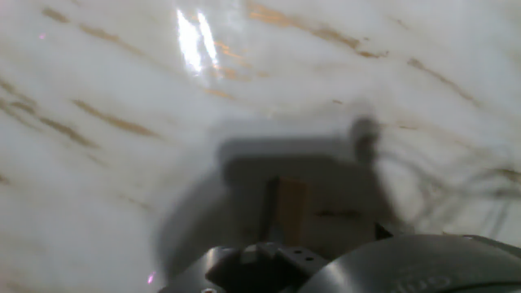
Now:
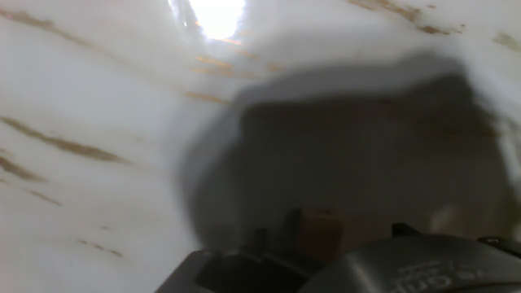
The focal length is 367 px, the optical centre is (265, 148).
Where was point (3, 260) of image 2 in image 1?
[59, 206]
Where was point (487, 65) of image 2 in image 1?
[403, 79]
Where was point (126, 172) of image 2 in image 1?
[157, 143]
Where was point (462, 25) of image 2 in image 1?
[387, 52]
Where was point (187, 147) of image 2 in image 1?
[201, 127]
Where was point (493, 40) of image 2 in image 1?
[407, 62]
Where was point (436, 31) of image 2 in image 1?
[369, 55]
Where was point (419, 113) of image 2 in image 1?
[360, 110]
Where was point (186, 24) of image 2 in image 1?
[205, 44]
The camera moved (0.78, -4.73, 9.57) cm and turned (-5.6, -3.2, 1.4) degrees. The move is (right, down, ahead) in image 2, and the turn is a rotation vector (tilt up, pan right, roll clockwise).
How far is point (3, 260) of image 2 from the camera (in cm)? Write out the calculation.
In image 1: (59, 206)
Lens distortion: small
Corrected for the turn = (59, 206) rotated by (5.6, 3.2, -1.4) degrees = (88, 173)
Parallax in y = 173 − 260 = -87 px
Pixels from centre = 173 − 148 = 25 px
Depth = (focal length × move down − pixels from centre × move ahead) ÷ parallax = (367 × (-4.73) − 25 × 9.57) ÷ (-87) = (-1735.91 − 239.25) ÷ (-87) = -1975.16 ÷ (-87) = 22.7 cm
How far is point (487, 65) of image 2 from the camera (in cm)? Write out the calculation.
In image 1: (403, 79)
Lens distortion: small
Corrected for the turn = (403, 79) rotated by (5.6, 3.2, -1.4) degrees = (428, 35)
Parallax in x = 428 − 487 = -59 px
Pixels from centre = 428 − 265 = 163 px
Depth = (focal length × move right − pixels from centre × move ahead) ÷ parallax = (367 × 0.78 − 163 × 9.57) ÷ (-59) = (286.26 − 1559.91) ÷ (-59) = -1273.65 ÷ (-59) = 21.6 cm
